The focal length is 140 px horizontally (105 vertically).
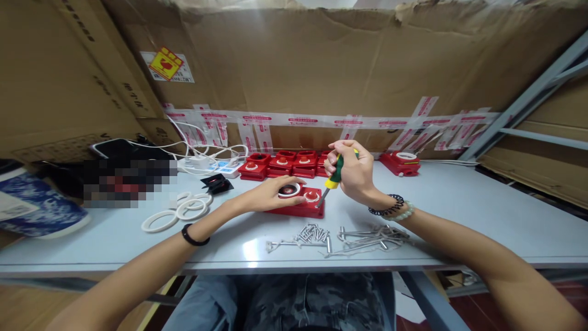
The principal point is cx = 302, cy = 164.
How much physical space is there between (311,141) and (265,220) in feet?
1.08

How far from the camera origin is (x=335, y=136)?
46.1 centimetres

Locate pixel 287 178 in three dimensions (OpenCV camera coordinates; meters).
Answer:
(-0.031, 0.038, 0.294)

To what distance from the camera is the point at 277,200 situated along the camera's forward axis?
0.25 metres

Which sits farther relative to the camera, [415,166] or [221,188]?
[415,166]

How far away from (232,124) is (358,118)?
0.38 meters

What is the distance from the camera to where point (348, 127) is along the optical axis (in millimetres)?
429

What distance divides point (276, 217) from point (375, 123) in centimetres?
42.3

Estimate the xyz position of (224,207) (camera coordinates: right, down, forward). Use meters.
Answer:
(-0.130, 0.094, 0.242)

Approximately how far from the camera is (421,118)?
417 mm

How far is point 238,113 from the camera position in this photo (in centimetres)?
41.0

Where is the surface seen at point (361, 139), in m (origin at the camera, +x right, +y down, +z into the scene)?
(0.191, -0.108, 0.475)

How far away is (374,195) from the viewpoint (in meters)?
0.20

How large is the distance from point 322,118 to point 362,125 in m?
0.12

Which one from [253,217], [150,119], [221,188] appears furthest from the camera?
[150,119]

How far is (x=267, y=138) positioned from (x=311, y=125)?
0.15 m

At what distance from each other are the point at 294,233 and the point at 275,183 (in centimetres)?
12.5

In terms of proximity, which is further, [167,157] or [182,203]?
[167,157]

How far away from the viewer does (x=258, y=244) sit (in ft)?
0.81

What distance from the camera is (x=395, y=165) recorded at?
459mm

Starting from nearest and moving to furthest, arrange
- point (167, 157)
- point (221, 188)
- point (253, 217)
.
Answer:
point (253, 217)
point (221, 188)
point (167, 157)

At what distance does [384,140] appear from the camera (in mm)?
496

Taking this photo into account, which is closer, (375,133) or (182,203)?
(182,203)
